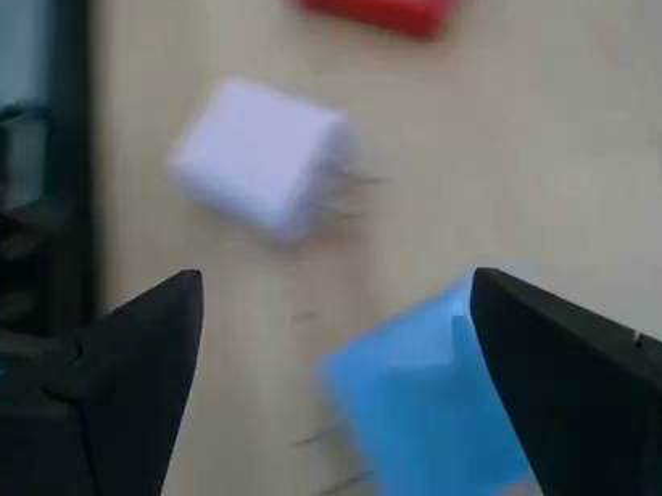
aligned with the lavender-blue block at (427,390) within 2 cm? No.
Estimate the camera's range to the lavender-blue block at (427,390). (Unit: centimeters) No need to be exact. Roughly 12 cm.
